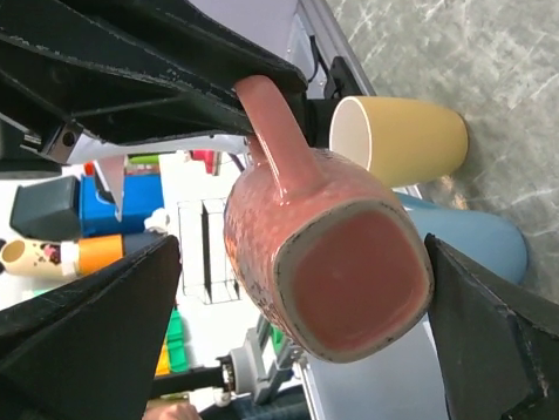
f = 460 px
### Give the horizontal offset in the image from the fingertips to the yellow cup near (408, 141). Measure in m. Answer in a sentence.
Measured sideways from the fingers, the position of the yellow cup near (408, 141) is 0.08 metres to the right.

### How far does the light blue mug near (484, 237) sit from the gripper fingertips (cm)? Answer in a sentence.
The light blue mug near (484, 237) is located 23 centimetres from the end effector's fingertips.

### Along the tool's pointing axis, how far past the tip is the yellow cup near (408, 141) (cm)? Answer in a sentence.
For the fingertips to be even with the yellow cup near (408, 141), the arm must advance 18 centimetres.

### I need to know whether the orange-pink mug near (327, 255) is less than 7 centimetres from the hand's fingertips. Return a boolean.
true

